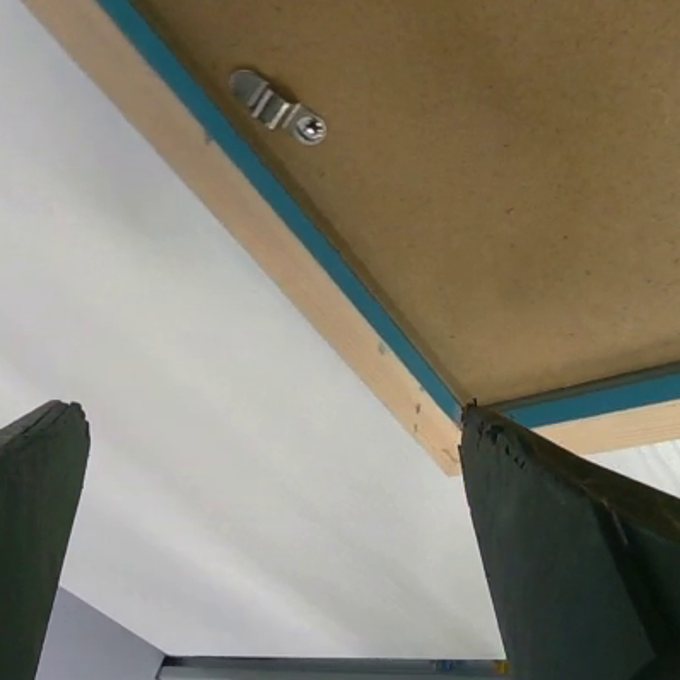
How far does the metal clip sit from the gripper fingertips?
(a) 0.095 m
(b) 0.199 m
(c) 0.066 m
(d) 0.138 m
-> c
